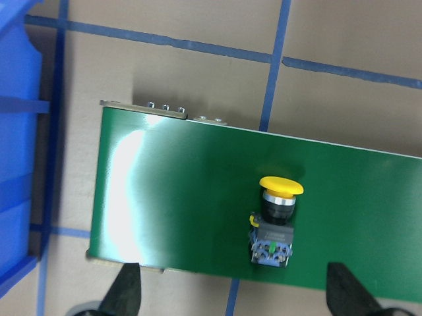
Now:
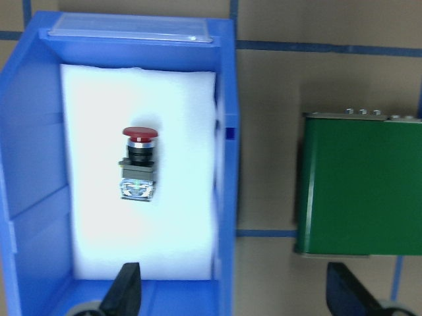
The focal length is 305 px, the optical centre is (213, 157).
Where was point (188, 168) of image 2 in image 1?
out of view
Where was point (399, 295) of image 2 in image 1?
out of view
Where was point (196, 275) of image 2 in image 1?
out of view
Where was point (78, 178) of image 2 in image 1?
out of view
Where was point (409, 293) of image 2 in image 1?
out of view
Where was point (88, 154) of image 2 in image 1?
out of view
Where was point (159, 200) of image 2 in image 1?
out of view
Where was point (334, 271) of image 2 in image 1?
on the gripper
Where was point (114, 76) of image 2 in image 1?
out of view
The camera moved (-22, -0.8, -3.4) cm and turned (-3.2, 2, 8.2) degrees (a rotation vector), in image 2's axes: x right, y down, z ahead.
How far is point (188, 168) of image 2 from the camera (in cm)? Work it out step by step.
In image 1: out of view, so can't triangulate
Estimated depth ≈ 36.6 cm
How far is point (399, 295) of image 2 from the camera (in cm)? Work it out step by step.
In image 1: out of view, so can't triangulate
Estimated depth ≈ 43.7 cm
